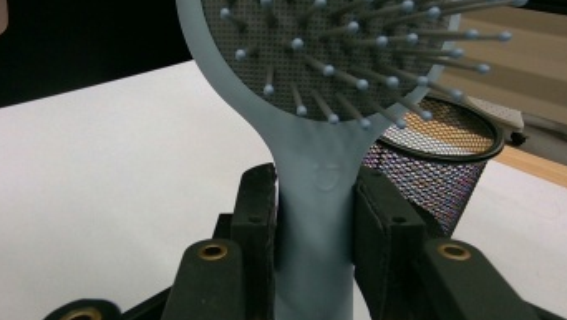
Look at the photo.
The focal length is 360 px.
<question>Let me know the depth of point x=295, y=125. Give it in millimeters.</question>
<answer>Around 84 mm</answer>
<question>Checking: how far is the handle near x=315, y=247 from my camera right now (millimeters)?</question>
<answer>Around 87 mm</answer>
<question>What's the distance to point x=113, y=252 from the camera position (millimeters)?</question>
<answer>Around 243 mm</answer>
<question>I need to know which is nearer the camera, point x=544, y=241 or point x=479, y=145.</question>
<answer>Point x=479, y=145</answer>
